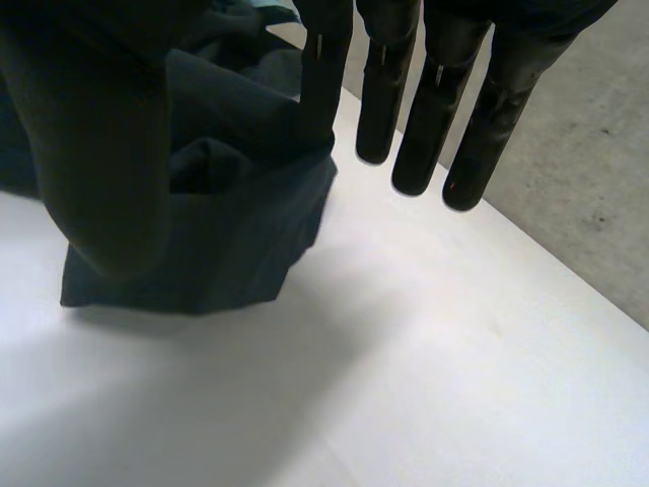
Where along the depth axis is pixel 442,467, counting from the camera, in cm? 18.0
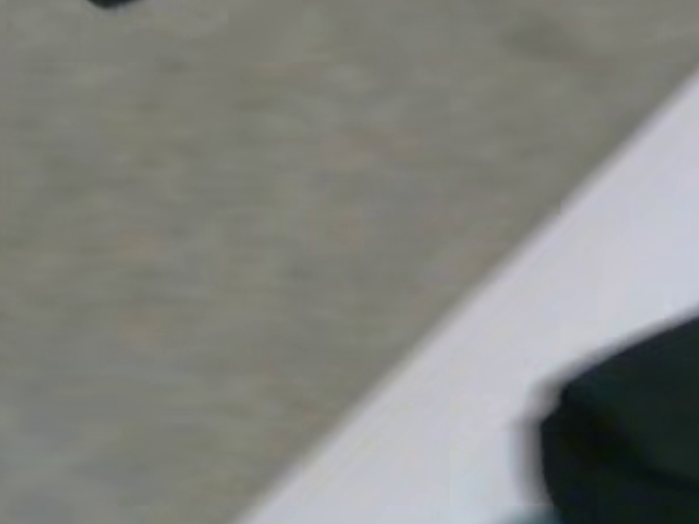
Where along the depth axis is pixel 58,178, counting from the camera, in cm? 61.2
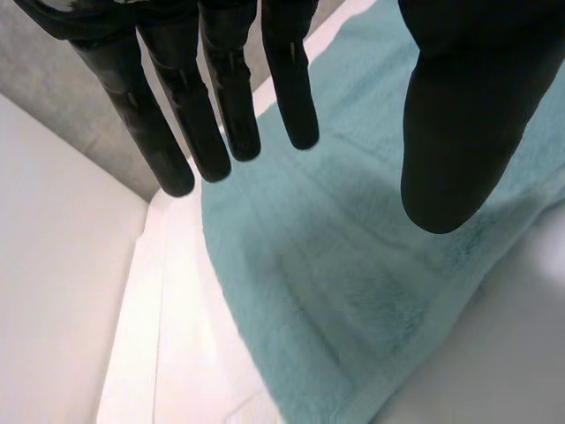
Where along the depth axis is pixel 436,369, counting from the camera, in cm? 12.5
